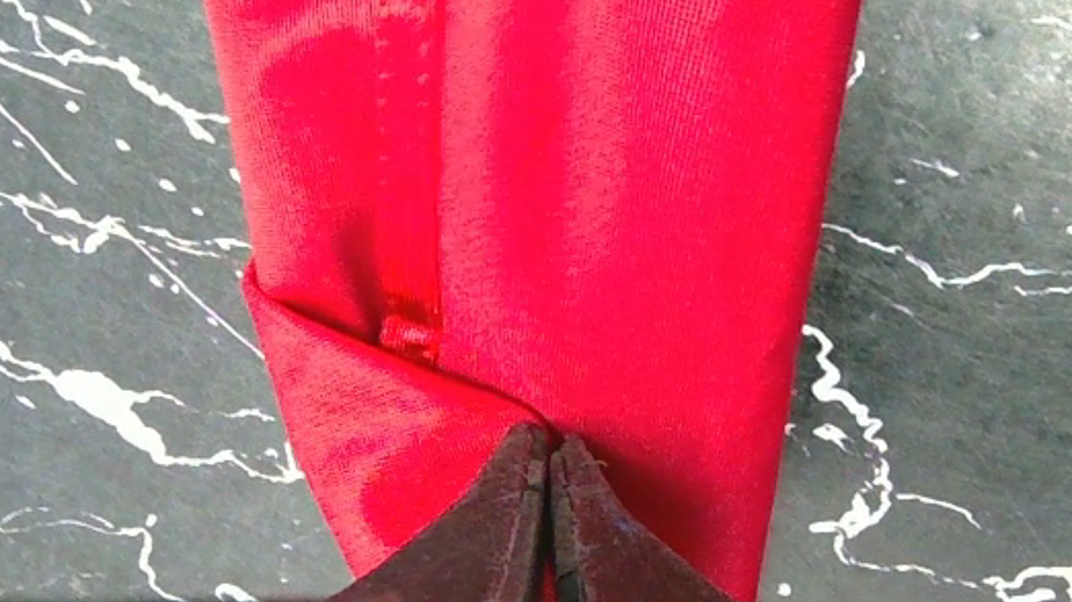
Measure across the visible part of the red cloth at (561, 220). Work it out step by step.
Actual size: about 8.5 cm
Edges: (249, 220), (818, 220)
Apparent size = 818 - 249 = 569 px
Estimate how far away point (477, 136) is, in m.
0.122
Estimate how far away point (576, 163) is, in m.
0.120
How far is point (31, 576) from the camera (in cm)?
21.1
